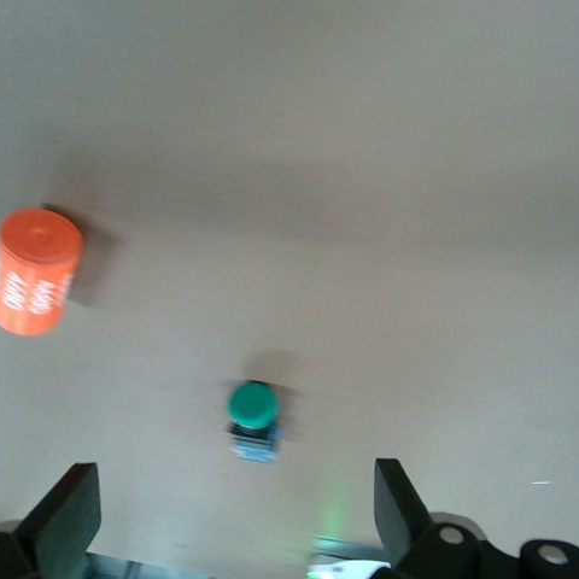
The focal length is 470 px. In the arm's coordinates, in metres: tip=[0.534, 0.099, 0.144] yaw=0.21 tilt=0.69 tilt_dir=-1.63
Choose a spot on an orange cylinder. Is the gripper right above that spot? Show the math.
Orange cylinder: pixel (34, 272)
Spot straight below the gripper: (303, 230)
Error right in the picture ≈ -0.153 m
Error up in the picture ≈ -0.017 m
Picture right, in the arm's axes = (cos(yaw), sin(yaw)) = (cos(0.21), sin(0.21)) = (0.978, 0.208)
Picture up, in the arm's axes = (-sin(yaw), cos(yaw)) = (-0.208, 0.978)
Move = error right × picture right + error up × picture up = -0.153 × (0.978, 0.208) + (-0.017) × (-0.208, 0.978) = (-0.146, -0.048) m
Goal = tip + move = (0.534, 0.099) + (-0.146, -0.048) = (0.388, 0.051) m
Distance to move = √((-0.146)² + (-0.048)²) = 0.154 m
Lined up (within 0.02 m)? 0.154 ≥ 0.02, so no
